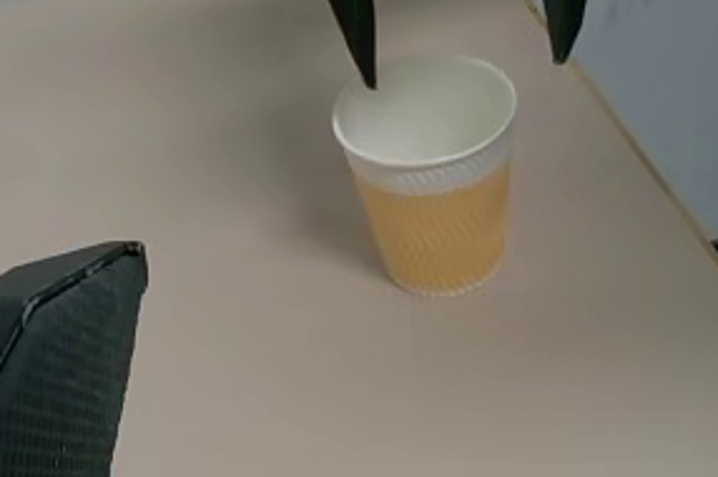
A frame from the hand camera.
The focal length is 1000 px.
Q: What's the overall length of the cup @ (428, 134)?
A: 9.6 cm
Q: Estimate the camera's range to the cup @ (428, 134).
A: 41.1 cm
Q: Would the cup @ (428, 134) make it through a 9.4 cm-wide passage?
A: yes
